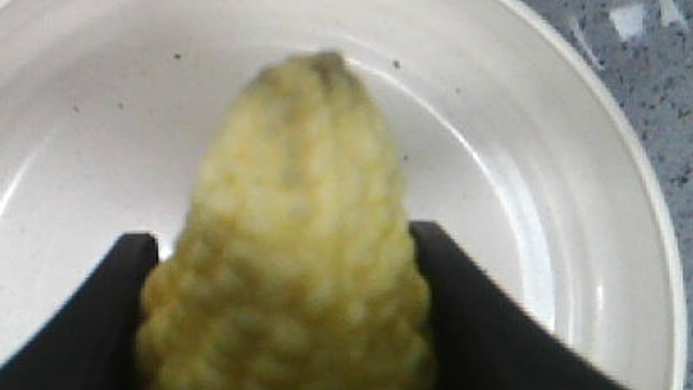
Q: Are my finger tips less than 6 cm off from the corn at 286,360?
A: Yes.
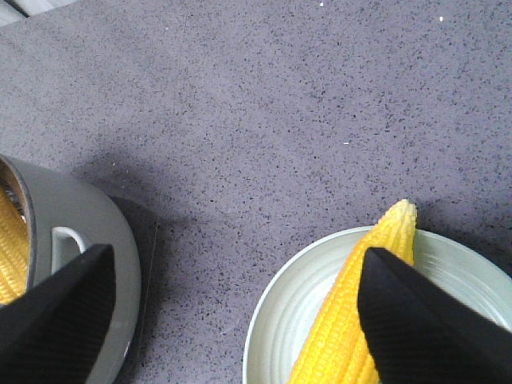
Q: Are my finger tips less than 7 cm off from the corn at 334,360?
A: No.
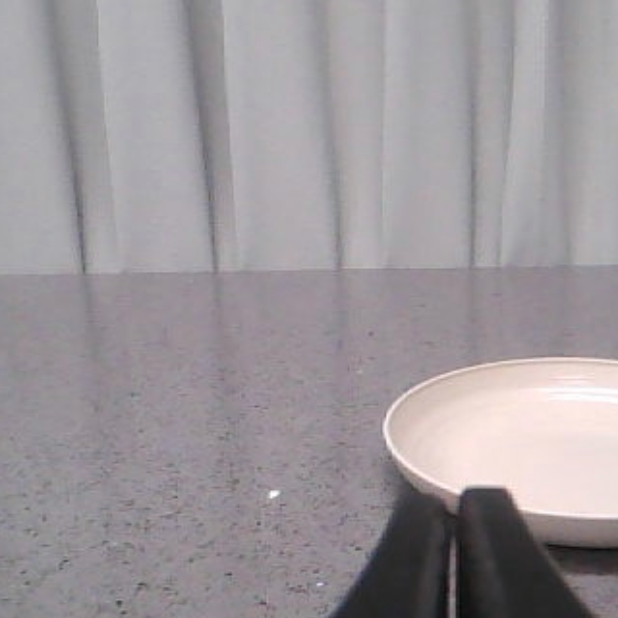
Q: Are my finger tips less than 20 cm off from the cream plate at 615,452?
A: No.
